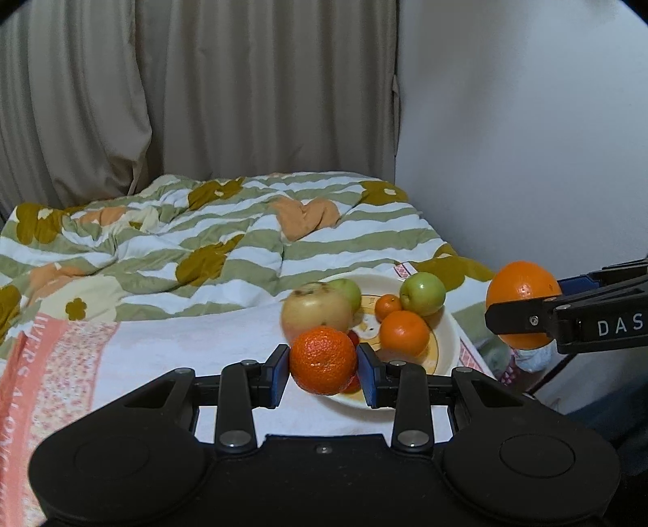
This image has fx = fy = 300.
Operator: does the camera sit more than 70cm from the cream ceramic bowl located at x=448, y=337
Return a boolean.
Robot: False
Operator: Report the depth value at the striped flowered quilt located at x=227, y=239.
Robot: Roughly 83.4cm.
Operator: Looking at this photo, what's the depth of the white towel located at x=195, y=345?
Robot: Roughly 34.3cm.
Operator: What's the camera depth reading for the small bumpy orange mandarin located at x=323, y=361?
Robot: Roughly 13.7cm.
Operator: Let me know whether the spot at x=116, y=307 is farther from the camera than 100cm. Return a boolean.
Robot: False
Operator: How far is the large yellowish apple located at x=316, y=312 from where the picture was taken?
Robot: Roughly 27.9cm.
